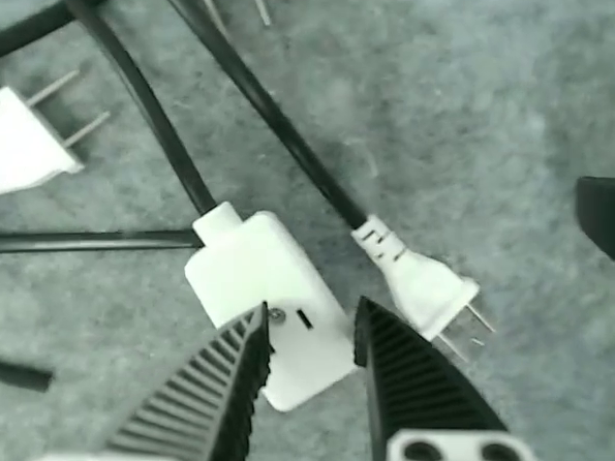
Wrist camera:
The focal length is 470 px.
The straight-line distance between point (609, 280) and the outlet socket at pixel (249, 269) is 125 millimeters.
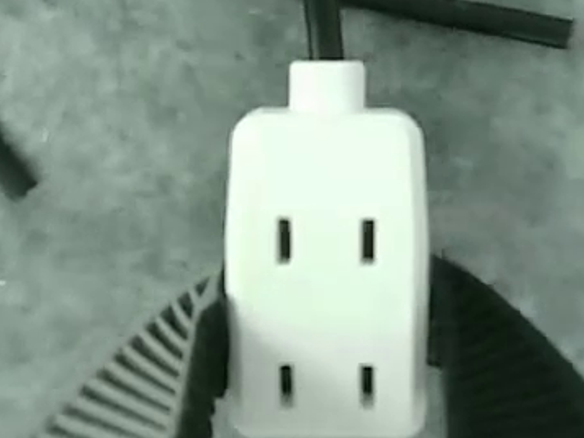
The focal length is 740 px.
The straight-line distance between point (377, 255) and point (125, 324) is 57 millimeters.
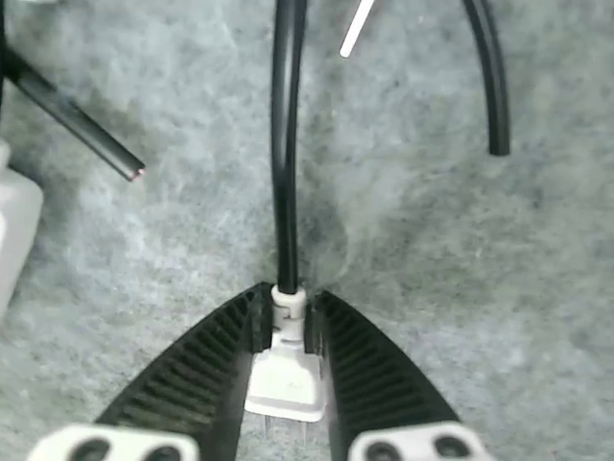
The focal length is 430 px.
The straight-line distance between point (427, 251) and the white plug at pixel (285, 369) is 52 millimeters.
